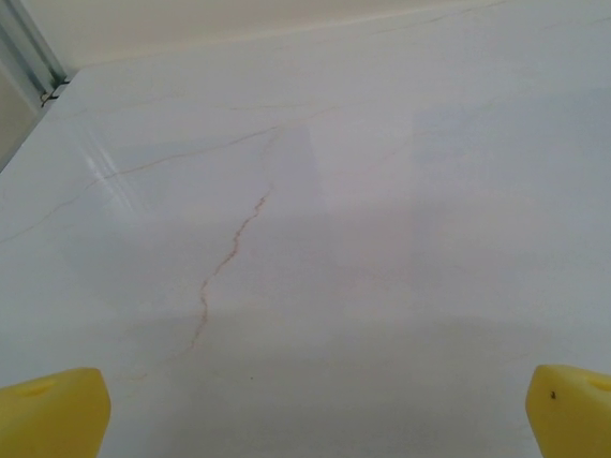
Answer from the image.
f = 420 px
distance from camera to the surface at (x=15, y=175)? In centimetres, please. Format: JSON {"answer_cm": 31.6}
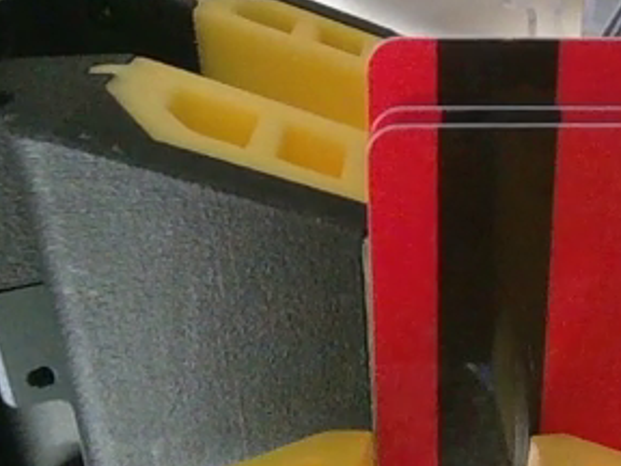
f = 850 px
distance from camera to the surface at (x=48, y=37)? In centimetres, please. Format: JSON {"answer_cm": 13.0}
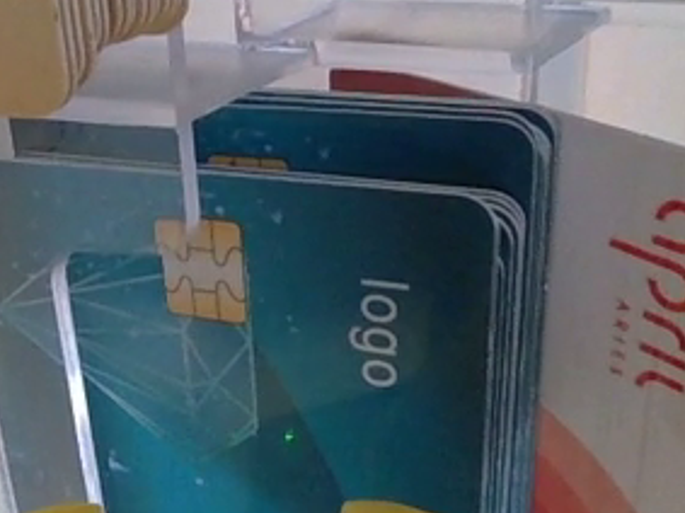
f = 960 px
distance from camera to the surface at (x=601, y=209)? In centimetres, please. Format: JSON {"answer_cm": 8.9}
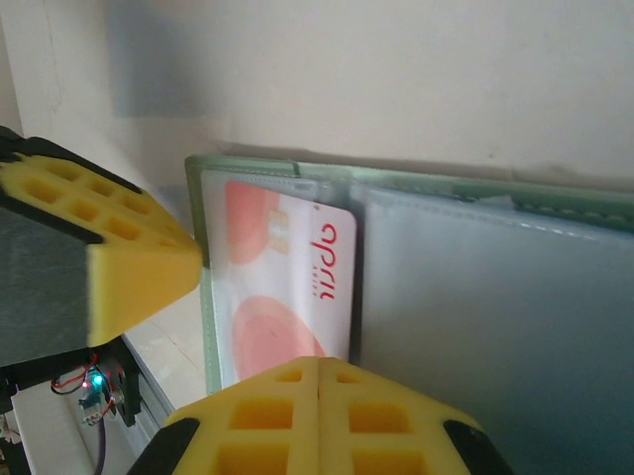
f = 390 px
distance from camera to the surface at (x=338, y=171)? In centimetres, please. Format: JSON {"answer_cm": 9.6}
